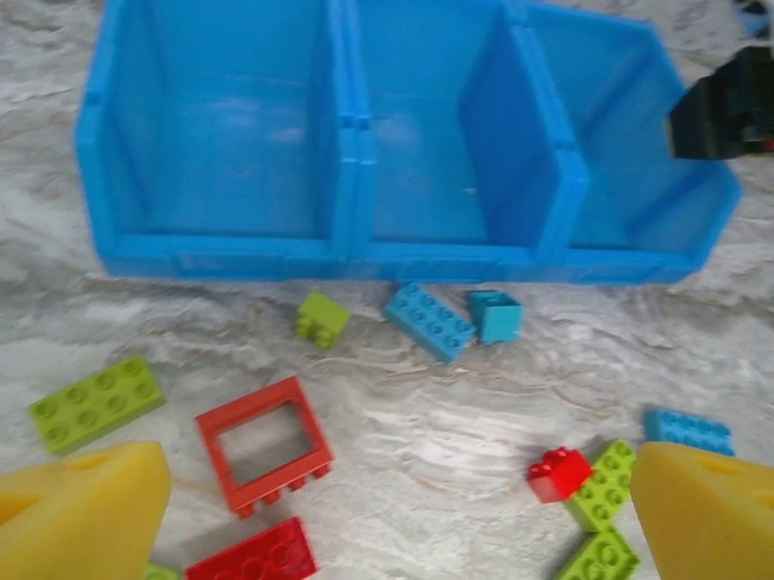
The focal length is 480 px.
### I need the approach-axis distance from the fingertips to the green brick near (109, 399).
About 5.9 inches.

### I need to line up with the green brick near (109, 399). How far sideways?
Left: 6.6 inches.

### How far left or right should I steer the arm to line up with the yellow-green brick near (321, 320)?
Left: 2.0 inches.

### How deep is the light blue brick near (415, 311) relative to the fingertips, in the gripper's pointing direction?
About 9.5 inches.

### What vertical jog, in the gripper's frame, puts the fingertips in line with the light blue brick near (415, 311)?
Down: 3.7 inches.

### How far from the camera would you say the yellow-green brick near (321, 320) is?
About 12.5 inches.

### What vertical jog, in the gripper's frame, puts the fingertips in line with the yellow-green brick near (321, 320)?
Down: 3.3 inches.

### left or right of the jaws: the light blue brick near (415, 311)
Right.

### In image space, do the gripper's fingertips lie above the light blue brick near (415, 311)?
No.

